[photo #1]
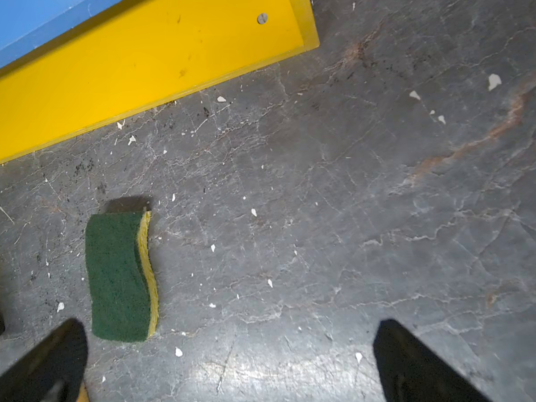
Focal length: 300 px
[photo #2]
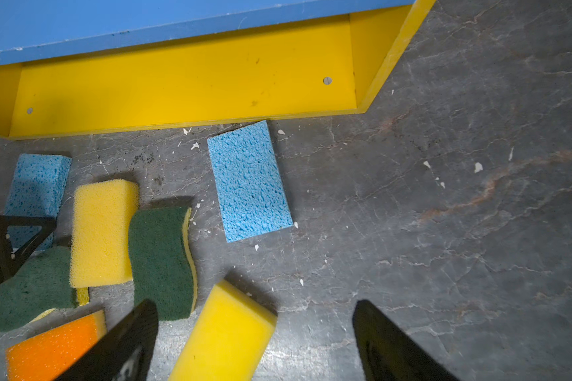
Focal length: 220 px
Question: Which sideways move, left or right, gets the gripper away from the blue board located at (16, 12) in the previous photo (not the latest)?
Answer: Right

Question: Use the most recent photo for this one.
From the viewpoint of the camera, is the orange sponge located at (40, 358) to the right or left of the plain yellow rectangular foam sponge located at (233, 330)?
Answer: Left

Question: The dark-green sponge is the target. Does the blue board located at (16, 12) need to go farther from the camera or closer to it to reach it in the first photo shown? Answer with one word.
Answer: Farther

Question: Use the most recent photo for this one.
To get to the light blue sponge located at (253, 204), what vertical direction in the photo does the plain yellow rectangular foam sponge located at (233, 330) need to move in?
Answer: Up

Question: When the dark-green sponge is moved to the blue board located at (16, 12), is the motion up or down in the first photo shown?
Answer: Up

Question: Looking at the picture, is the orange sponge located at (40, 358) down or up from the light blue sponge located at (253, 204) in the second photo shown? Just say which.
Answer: Down

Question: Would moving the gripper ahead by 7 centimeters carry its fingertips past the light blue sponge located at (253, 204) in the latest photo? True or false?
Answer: False

